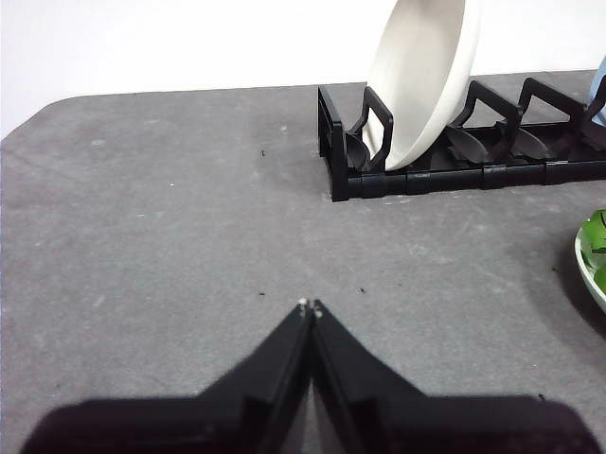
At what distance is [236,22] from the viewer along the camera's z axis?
0.69 metres

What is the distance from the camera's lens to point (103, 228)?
38.7cm

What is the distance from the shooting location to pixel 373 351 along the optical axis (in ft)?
0.87

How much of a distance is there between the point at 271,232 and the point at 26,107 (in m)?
0.60

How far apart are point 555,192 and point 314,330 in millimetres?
395

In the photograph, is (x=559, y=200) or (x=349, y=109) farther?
(x=349, y=109)

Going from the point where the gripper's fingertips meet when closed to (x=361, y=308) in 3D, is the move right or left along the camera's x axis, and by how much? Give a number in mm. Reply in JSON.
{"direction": "right", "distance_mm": 35}

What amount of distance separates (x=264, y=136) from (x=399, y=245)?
0.28 m

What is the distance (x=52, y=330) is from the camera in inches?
11.28

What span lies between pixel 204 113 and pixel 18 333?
16.74 inches

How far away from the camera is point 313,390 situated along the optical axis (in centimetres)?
11.7

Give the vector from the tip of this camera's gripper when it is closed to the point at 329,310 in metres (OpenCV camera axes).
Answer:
(0.014, 0.030, 0.162)

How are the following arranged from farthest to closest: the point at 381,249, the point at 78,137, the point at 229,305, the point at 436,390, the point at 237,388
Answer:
1. the point at 78,137
2. the point at 381,249
3. the point at 229,305
4. the point at 436,390
5. the point at 237,388

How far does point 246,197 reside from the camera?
1.402ft

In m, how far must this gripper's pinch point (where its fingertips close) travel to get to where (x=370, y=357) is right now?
0.04

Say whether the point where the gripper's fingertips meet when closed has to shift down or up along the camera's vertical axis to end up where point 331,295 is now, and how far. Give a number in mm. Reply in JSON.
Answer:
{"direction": "down", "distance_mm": 22}

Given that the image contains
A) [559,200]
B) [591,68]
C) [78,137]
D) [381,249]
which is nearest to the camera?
[381,249]

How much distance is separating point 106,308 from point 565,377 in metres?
0.29

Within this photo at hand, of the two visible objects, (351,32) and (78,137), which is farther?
(351,32)

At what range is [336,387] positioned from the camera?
3.27 inches

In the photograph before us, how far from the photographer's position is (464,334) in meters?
0.28

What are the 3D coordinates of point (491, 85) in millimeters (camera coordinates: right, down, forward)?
(300, -235, 714)

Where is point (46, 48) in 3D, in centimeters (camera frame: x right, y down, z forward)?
(-41.6, -28.4, 68.1)

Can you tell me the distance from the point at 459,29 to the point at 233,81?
18.32 inches

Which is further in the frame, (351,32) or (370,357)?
(351,32)

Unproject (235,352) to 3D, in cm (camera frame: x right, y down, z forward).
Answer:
(-4.6, 7.8, 26.8)

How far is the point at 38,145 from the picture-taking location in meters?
0.55
